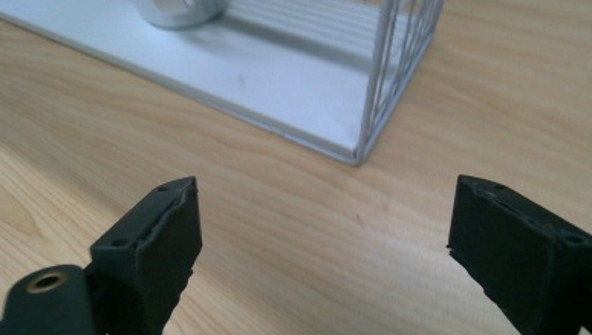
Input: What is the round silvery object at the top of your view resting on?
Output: The flat white surface
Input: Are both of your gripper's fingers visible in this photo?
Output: Yes, both are visible
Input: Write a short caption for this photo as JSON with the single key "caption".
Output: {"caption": "A robot gripper above a wood-grain surface, near a wire rack"}
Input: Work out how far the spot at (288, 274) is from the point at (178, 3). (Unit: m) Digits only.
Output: 0.229
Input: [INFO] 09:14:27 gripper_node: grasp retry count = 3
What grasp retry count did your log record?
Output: The log recorded a grasp retry count of 3.
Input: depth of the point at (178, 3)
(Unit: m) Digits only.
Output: 0.267
